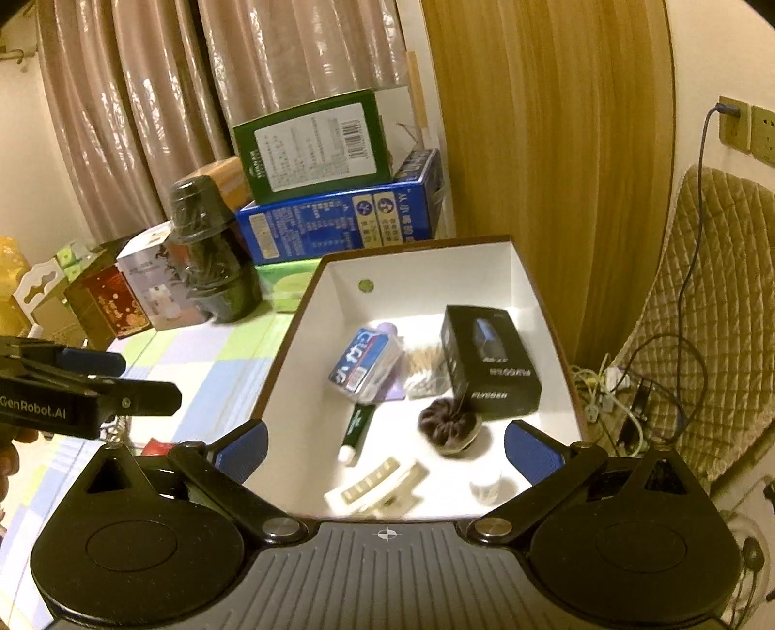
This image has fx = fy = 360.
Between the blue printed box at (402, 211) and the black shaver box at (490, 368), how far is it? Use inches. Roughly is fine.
Straight line: 9 inches.
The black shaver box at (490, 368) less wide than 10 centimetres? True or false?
true
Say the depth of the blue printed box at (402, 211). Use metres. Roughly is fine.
It's 0.44 metres away.
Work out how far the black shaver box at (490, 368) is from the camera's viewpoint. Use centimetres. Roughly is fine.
It's about 34 centimetres away.
